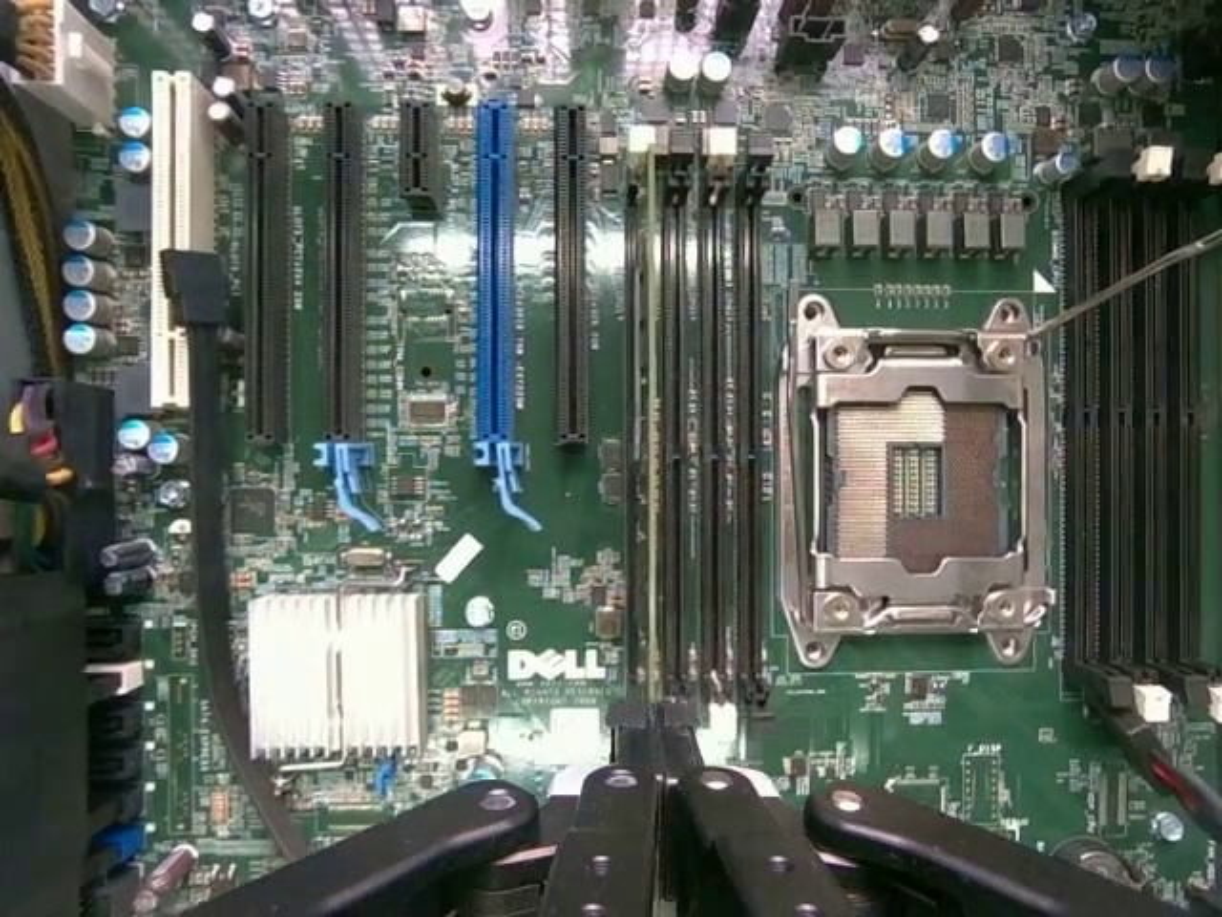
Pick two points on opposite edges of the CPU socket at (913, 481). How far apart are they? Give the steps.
Real size: about 8.3 cm
Edge pixels: (909, 330), (917, 632)
Size in the image = sqrt((917 - 909)^2 + (632 - 330)^2) = 302 px
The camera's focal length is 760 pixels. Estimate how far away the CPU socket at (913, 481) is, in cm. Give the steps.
Depth = focal length * real size / size in the image = 760 * 8.3 / 302 = 20.9 cm
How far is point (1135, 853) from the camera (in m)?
0.21
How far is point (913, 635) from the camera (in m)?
0.21
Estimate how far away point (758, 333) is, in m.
0.21
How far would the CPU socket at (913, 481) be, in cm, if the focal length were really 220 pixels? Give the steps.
Depth = focal length * real size / size in the image = 220 * 8.3 / 302 = 6.0 cm
